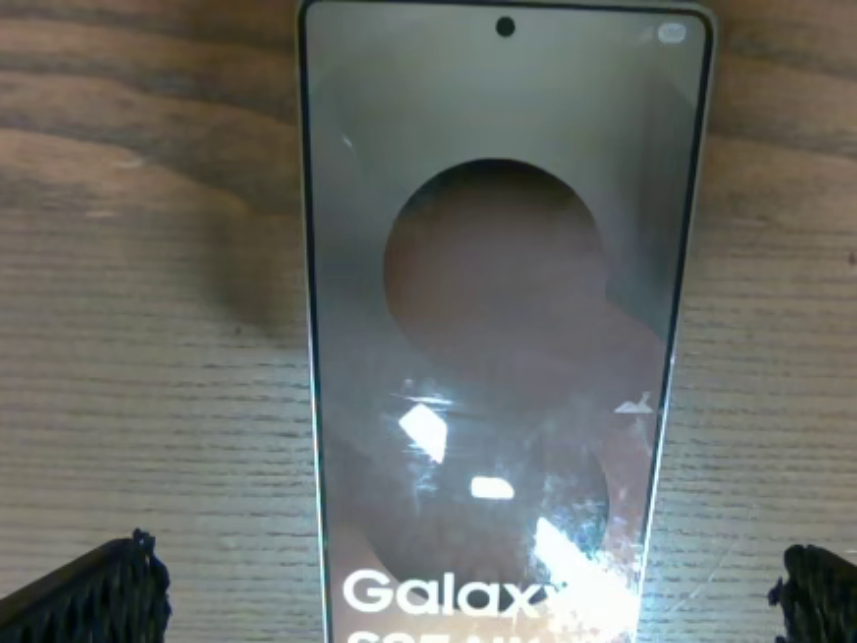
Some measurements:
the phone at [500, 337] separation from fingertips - 5.4 centimetres
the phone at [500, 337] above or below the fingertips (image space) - above
